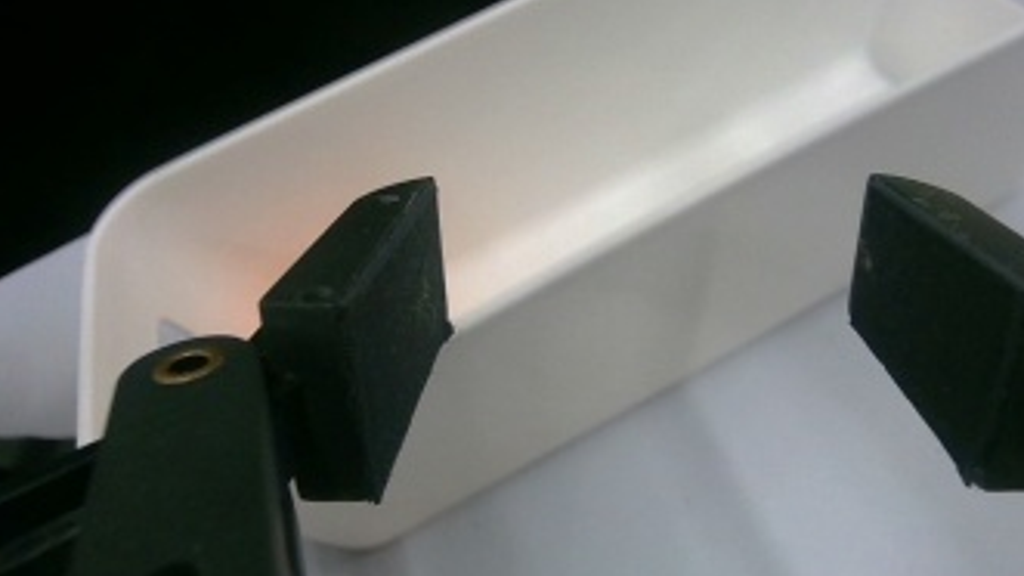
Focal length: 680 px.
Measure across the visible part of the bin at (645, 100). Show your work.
Real size: about 12.8 cm
Opposite edges: (487, 9), (674, 383)
Size in pixels = sqrt((674 - 487)^2 + (383 - 9)^2) = 418 px
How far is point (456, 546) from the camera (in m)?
0.209
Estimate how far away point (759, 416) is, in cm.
21.2
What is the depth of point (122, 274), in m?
0.181
